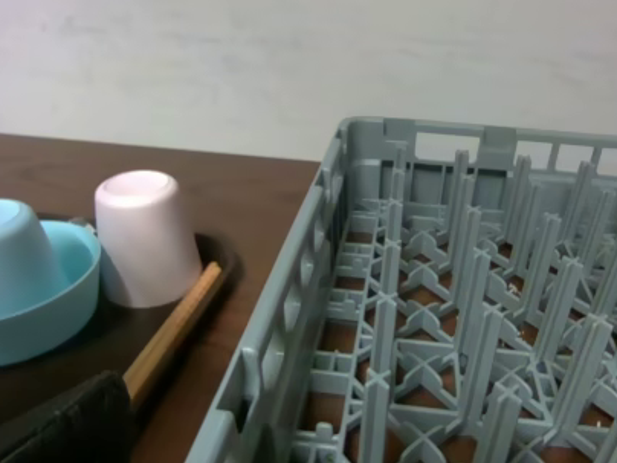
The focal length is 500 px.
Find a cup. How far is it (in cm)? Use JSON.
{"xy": [150, 257], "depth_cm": 34.4}
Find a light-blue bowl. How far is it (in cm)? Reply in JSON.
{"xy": [5, 341], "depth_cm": 28.9}
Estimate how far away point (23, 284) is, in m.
0.298
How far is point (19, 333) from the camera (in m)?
0.291
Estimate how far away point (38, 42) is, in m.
0.588
